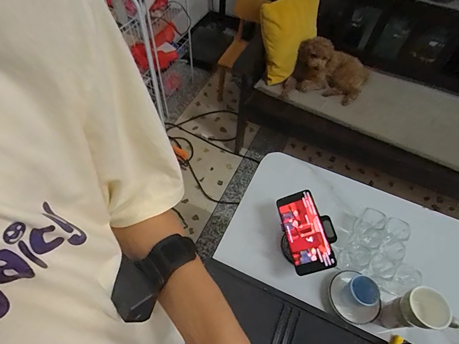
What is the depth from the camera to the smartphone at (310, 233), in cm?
57.7
